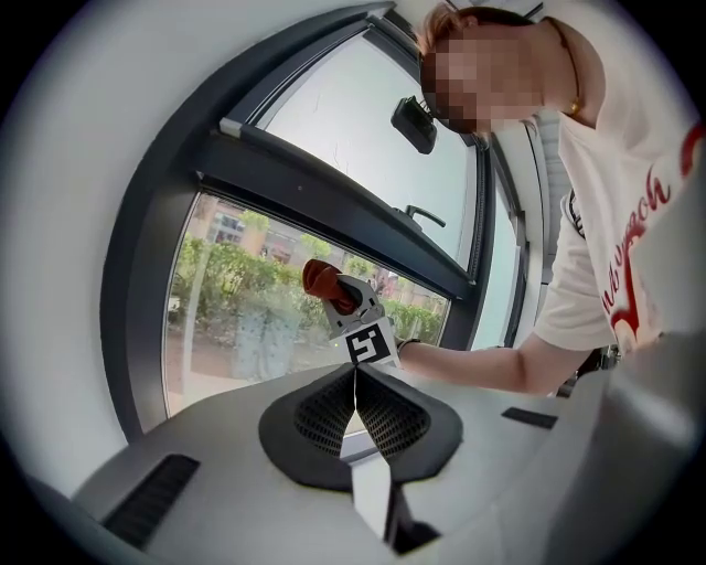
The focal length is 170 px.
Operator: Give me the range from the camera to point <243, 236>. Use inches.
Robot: Roughly 11.3 in
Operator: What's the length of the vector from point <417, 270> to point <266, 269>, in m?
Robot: Roughly 0.352 m
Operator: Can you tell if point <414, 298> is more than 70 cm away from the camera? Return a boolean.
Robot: False
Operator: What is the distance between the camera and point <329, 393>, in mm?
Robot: Roughly 75 mm
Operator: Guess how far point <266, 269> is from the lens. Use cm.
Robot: Roughly 32.1 cm
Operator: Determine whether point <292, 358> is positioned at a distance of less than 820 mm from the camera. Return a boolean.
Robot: True
